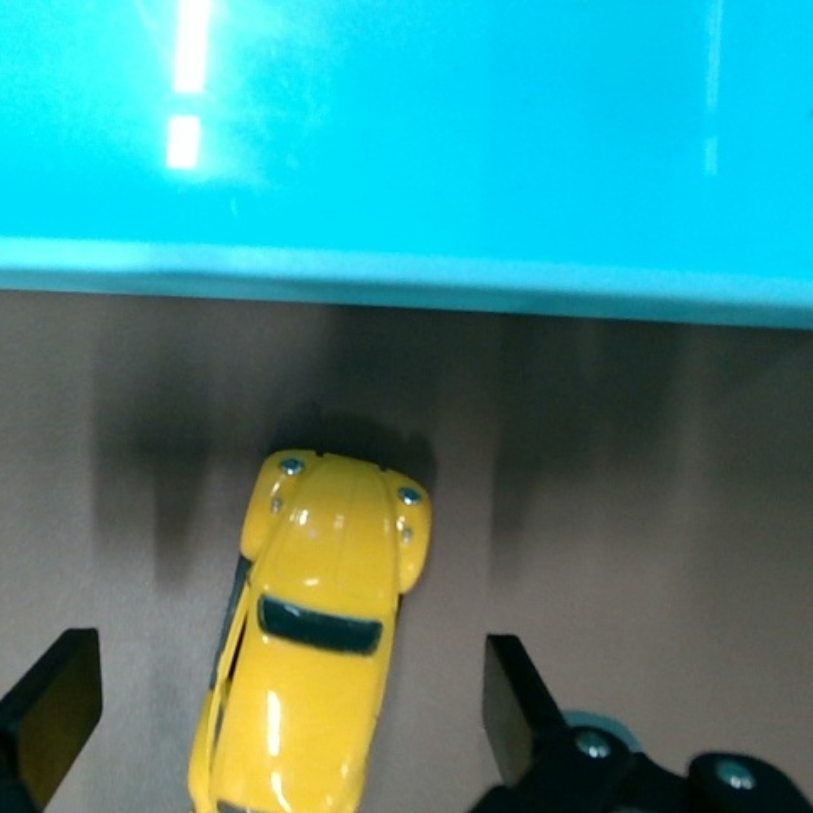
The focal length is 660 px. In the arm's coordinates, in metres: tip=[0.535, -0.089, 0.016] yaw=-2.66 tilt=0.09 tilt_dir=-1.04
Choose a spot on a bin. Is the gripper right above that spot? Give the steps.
Bin: at (187, 100)
Spot straight below the gripper: (298, 647)
Error right in the image ≈ -0.031 m
Error up in the image ≈ 0.148 m
Image right, in the arm's axes = (cos(yaw), sin(yaw)) = (cos(-2.66), sin(-2.66)) = (-0.886, -0.463)
Image up, in the arm's axes = (-sin(yaw), cos(yaw)) = (0.463, -0.886)
Move = error right × image right + error up × image up = -0.031 × (-0.886, -0.463) + 0.148 × (0.463, -0.886) = (0.096, -0.117) m
New position = tip + move = (0.535, -0.089) + (0.096, -0.117) = (0.631, -0.206) m
Distance to move = √(0.096² + (-0.117)²) = 0.151 m
Lined up (within 0.02 m)? 0.151 ≥ 0.02, so no
